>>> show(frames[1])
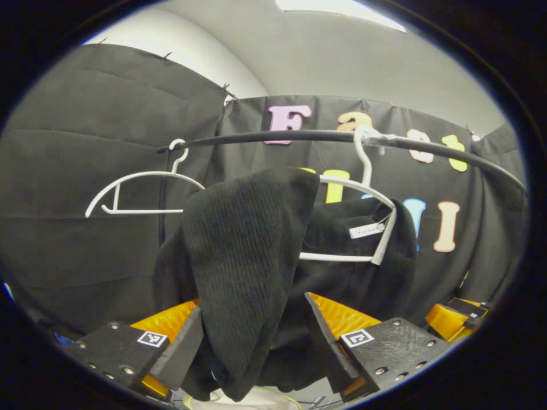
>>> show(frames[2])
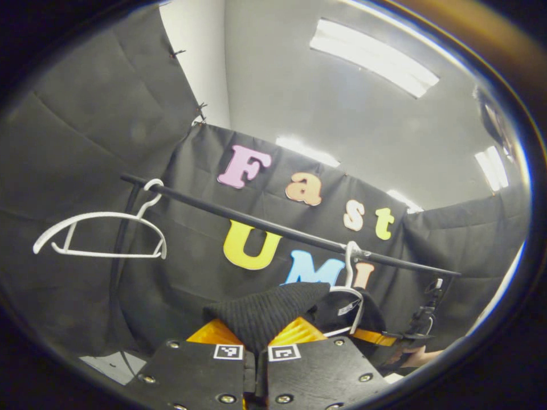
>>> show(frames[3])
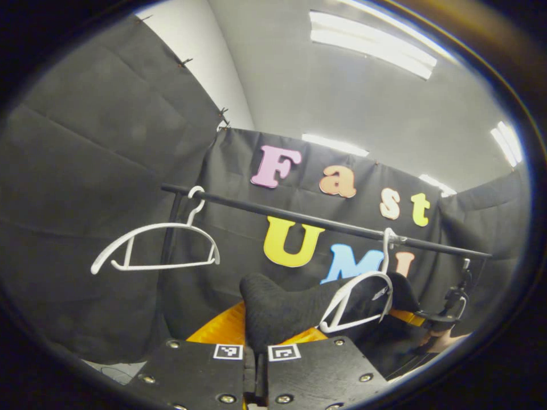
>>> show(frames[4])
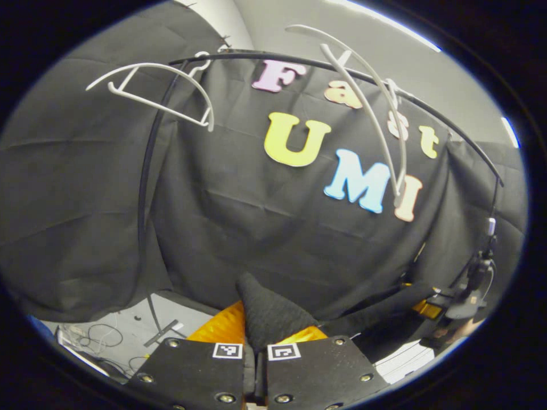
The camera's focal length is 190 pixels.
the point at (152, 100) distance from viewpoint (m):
0.59
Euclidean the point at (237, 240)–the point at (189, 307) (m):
0.75
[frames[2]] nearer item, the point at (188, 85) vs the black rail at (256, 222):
black rail at (256, 222)
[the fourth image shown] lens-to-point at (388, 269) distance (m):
0.95
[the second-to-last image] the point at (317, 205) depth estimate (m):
1.07
